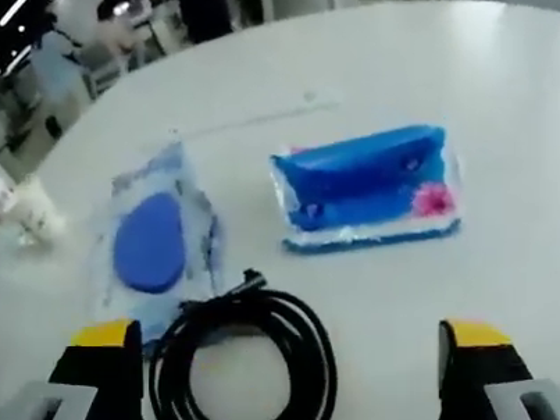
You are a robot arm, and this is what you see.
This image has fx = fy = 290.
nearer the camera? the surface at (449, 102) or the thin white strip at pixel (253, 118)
surface at (449, 102)
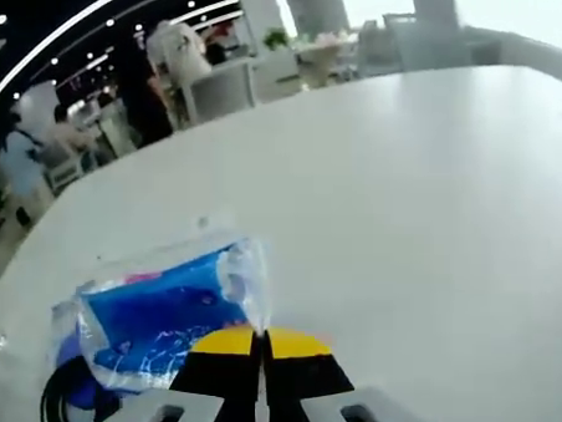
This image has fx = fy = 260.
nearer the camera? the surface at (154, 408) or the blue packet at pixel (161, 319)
surface at (154, 408)
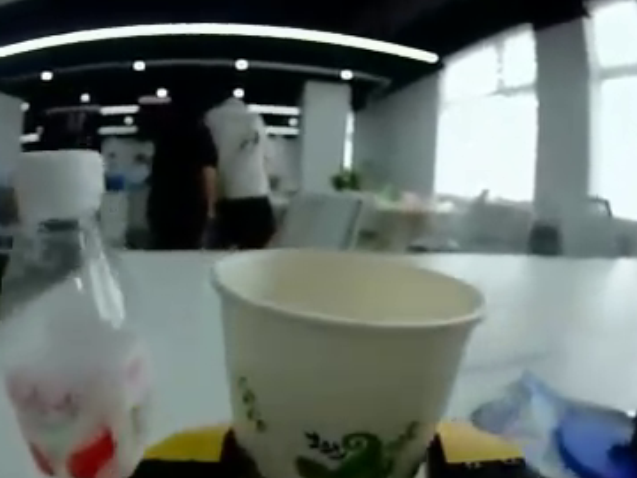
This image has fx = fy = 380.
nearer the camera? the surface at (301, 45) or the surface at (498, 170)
surface at (498, 170)
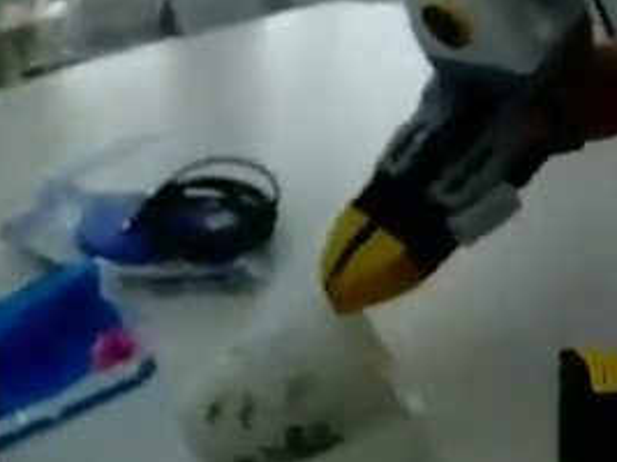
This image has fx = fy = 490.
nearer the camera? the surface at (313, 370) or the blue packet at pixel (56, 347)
surface at (313, 370)
